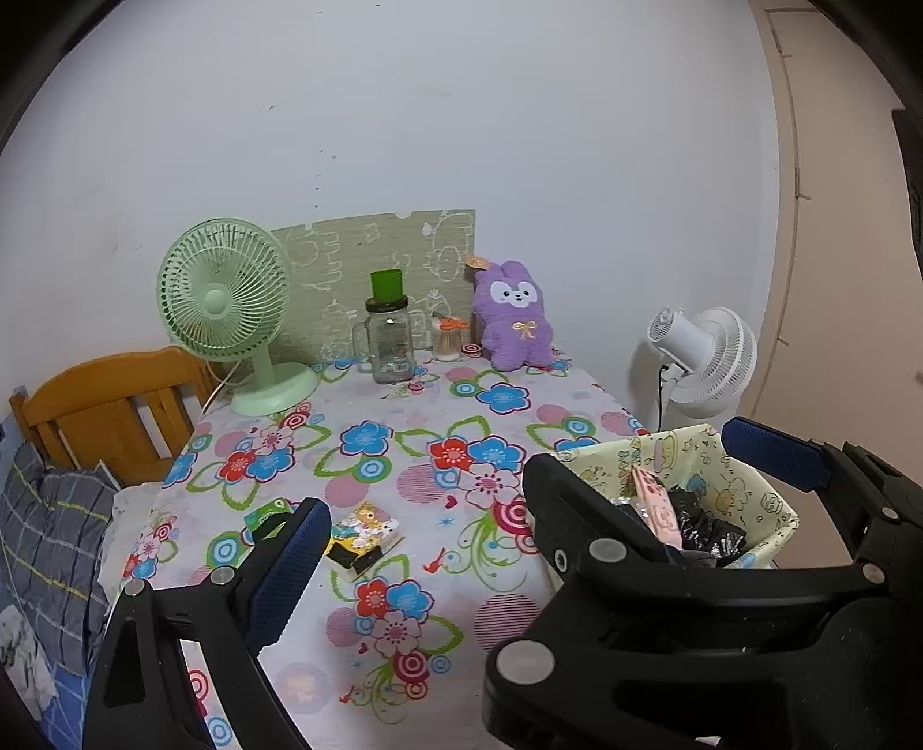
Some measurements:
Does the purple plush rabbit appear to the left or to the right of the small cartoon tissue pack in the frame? right
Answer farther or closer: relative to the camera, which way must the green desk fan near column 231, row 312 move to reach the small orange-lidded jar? farther
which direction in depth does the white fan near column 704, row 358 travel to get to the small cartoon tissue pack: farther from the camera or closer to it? closer
